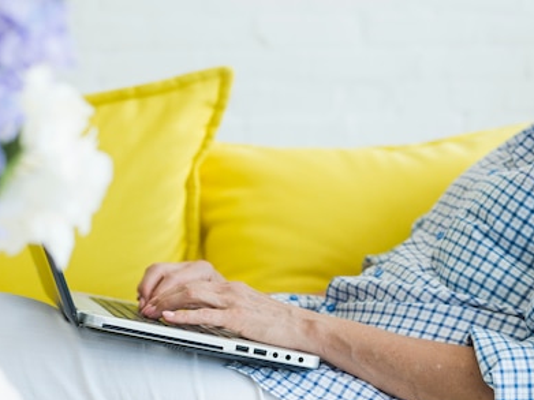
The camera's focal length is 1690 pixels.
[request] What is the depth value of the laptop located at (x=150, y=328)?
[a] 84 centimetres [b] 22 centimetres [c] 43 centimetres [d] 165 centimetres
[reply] [d] 165 centimetres
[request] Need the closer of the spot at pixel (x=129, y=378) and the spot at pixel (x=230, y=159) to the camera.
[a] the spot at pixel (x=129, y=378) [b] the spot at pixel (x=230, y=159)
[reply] [a] the spot at pixel (x=129, y=378)
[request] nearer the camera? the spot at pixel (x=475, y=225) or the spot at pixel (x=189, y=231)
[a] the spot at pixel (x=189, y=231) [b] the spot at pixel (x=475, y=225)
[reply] [b] the spot at pixel (x=475, y=225)
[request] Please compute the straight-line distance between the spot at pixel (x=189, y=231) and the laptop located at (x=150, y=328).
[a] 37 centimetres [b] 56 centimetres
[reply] [b] 56 centimetres
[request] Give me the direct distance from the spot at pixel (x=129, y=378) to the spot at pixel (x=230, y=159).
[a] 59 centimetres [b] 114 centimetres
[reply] [a] 59 centimetres
